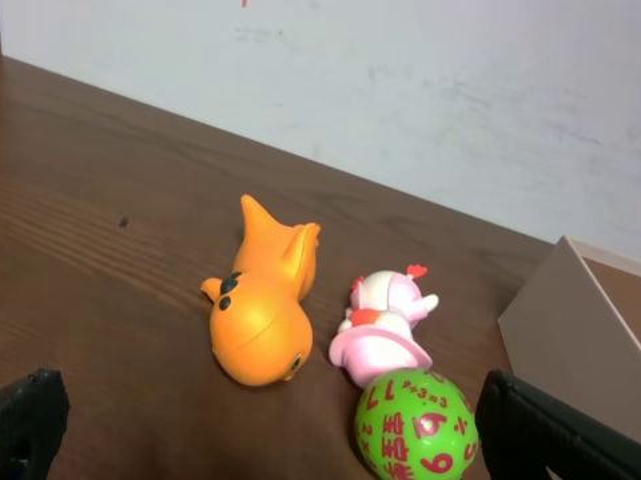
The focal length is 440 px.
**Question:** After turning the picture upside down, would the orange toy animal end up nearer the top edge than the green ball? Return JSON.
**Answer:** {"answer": "no"}

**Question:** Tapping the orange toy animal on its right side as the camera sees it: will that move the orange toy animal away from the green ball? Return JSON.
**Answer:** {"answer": "yes"}

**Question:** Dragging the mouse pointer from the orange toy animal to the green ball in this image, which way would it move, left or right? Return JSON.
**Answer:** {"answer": "right"}

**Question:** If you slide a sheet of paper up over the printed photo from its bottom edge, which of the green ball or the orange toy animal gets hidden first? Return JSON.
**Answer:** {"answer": "the green ball"}

